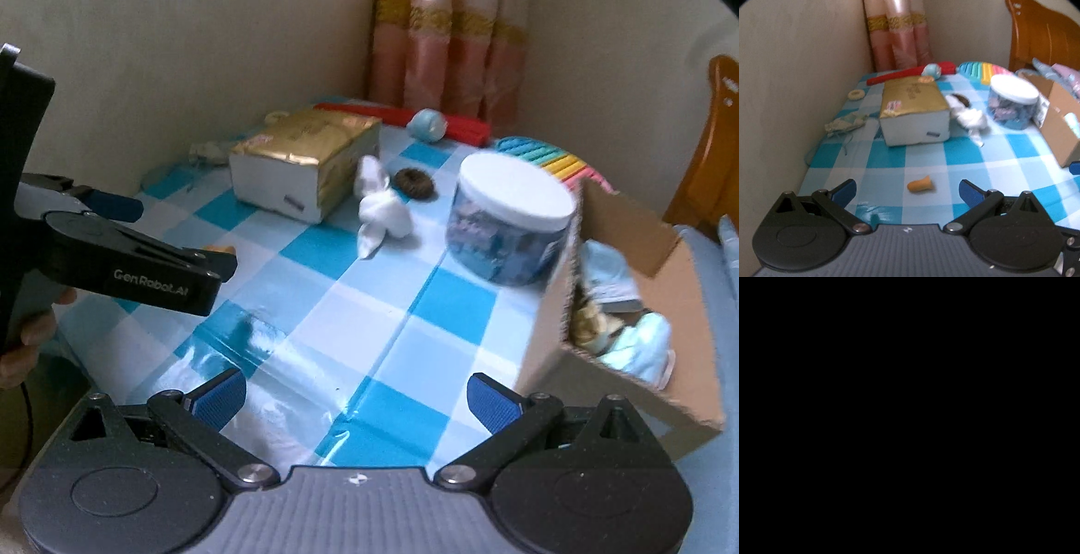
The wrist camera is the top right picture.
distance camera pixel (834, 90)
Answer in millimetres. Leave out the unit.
316
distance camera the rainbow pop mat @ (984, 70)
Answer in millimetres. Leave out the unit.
436
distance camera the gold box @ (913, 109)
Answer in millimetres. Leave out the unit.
200
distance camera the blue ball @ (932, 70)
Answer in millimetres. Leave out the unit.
383
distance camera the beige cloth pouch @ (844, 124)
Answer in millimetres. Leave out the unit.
262
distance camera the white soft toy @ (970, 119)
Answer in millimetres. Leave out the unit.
222
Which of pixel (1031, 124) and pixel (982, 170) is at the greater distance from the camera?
pixel (1031, 124)
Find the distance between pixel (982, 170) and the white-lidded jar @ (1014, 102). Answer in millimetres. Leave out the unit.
127
